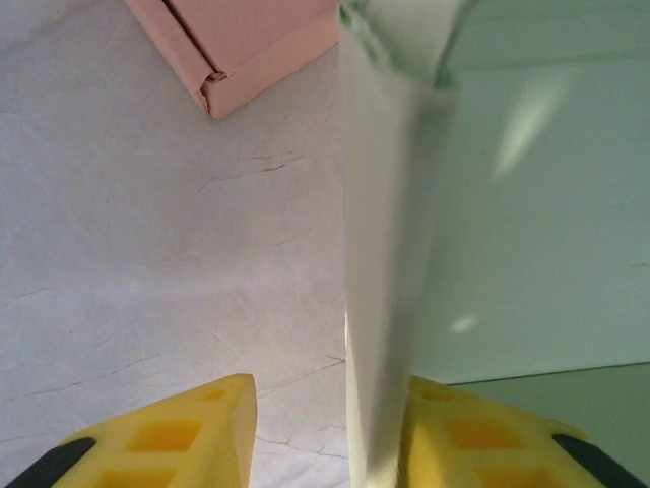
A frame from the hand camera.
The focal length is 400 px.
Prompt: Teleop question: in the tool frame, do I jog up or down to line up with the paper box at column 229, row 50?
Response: up

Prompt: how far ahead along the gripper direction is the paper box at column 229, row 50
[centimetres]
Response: about 4.2 cm

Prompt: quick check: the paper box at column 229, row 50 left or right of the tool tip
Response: left

